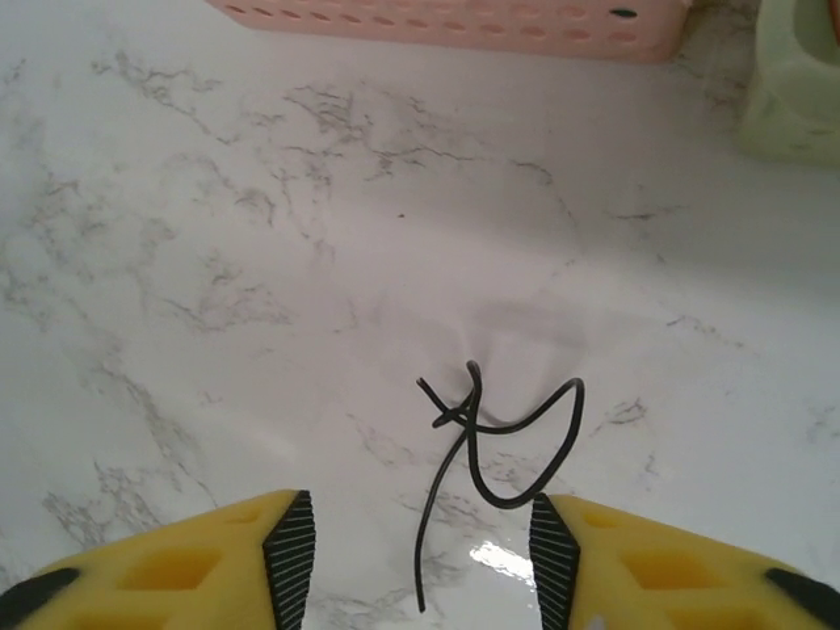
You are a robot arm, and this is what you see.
Relative to the gripper, the pale green basket at [809, 75] is on the right.
In the frame, the pink basket at [601, 29] relative to the pale green basket at [809, 75] is on the left.
Pushing the pale green basket at [809, 75] to the pink basket at [601, 29] moves it, in depth from the camera, farther
